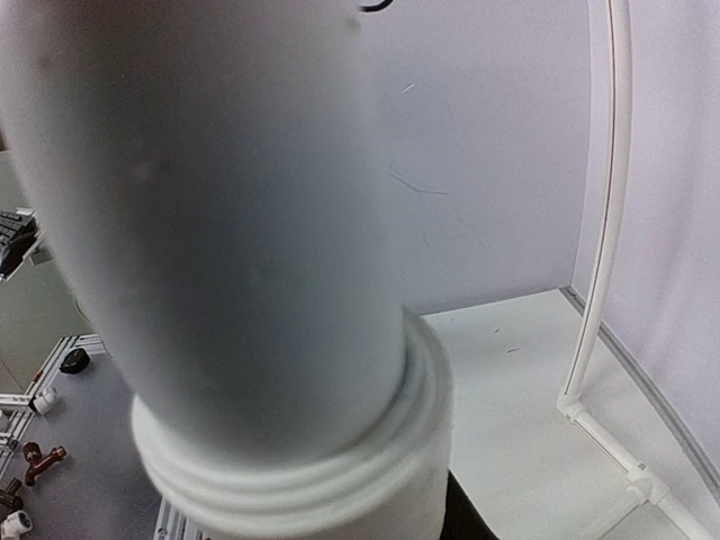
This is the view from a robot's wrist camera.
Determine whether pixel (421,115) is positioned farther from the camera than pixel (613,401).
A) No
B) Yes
B)
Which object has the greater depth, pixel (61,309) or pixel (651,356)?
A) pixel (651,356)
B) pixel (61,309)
B)
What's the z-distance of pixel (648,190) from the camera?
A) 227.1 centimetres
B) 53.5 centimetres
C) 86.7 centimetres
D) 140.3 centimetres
B)
